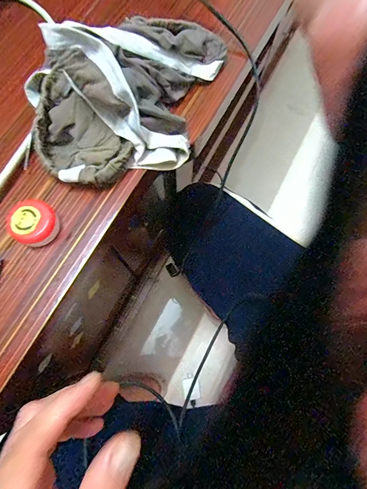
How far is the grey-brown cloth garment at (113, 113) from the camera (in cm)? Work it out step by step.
Edges: (26, 80), (215, 79)
Real size: about 17.5 cm
Size in pixels = sqrt((215 - 26)^2 + (80 - 79)^2) = 189 px
Focal length: about 290 px
Distance from the camera = focal length * real size / size in pixels = 290 * 17.5 / 189 = 26.9 cm
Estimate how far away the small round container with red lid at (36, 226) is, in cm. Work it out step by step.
Edges: (5, 223), (59, 223)
Real size: about 4.9 cm
Size in pixels = 59 - 5 = 54 px
Distance from the camera = focal length * real size / size in pixels = 290 * 4.9 / 54 = 26.3 cm
